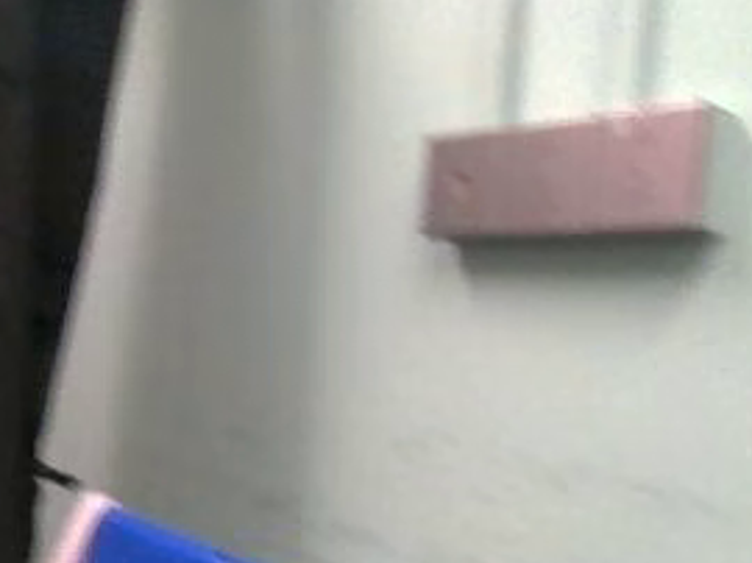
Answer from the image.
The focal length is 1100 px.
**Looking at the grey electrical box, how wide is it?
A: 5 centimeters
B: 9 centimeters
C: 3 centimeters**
B

